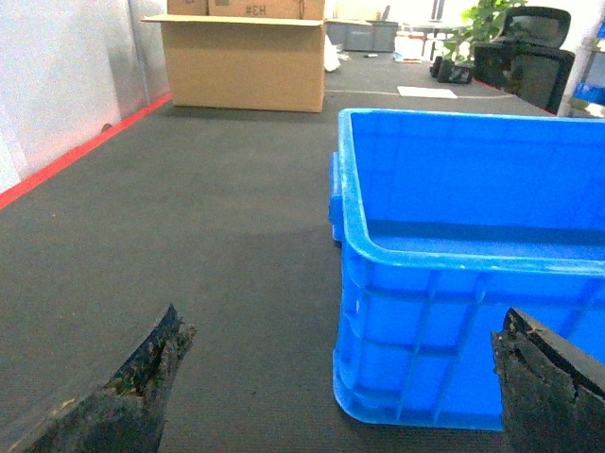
- what is distance of the spot at pixel (497, 66) to the camera
- 162.8 cm
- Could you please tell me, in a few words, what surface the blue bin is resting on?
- A dark grey surface
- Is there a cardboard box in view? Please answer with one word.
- Yes
- what is distance of the spot at pixel (161, 101) to the camera
- 117.5 cm
- What's the camera depth reading for the dark mat at (188, 236)?
- 53.8 cm
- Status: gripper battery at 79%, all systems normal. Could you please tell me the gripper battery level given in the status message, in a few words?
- 79%
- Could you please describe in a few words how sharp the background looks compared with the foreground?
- Slightly blurrier than the foreground
